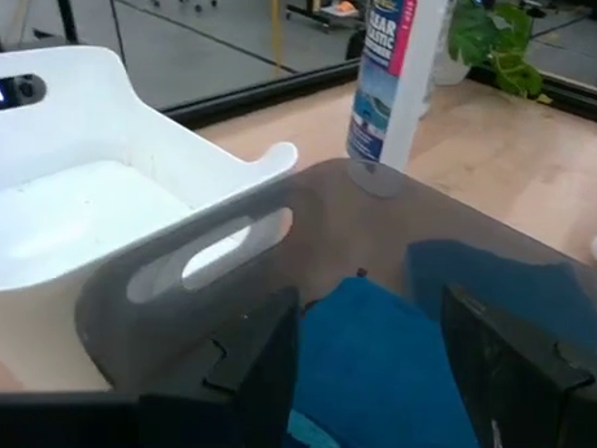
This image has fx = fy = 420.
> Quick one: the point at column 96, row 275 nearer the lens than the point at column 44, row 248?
yes
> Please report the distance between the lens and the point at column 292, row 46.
374.0cm
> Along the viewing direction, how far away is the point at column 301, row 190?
18.6cm
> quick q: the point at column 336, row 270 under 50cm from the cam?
yes
